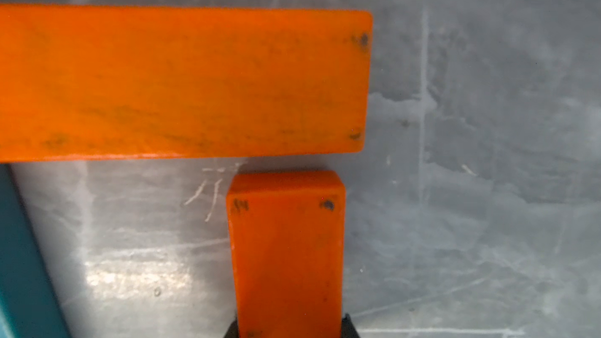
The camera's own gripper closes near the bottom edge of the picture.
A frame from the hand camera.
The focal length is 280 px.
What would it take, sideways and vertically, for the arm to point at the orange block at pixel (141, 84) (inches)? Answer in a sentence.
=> You point straight at the orange block at pixel (141, 84) after moving 1.3in left and 3.0in up.
